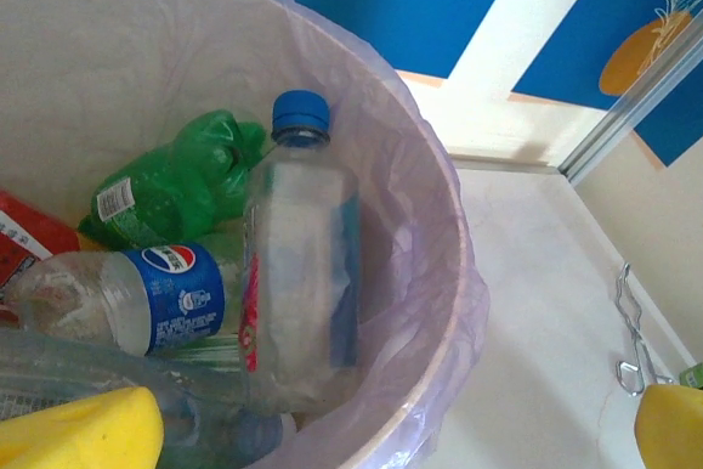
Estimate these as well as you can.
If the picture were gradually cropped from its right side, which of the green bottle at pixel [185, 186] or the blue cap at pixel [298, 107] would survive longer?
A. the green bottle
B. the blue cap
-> A
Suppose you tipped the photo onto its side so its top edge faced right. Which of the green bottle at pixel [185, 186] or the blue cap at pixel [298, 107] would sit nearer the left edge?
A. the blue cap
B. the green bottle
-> B
